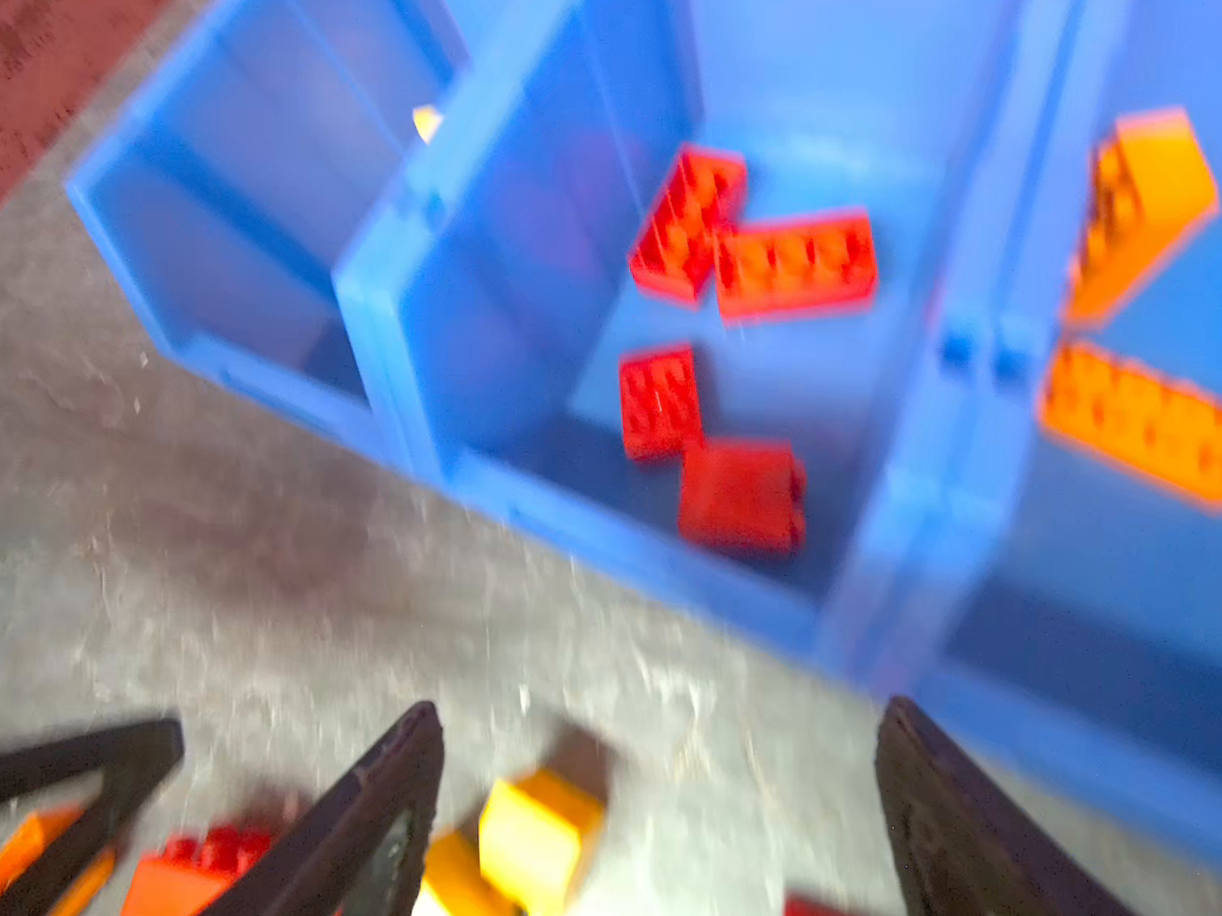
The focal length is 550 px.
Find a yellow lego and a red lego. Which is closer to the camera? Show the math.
Yellow lego: at (540, 825), depth ≈ 17.2 cm
Red lego: at (701, 198), depth ≈ 24.9 cm
Comparison: 17.2 < 24.9
Closer to the camera: yellow lego
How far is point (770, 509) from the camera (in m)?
0.186
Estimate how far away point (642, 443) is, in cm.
22.1
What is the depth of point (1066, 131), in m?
0.124
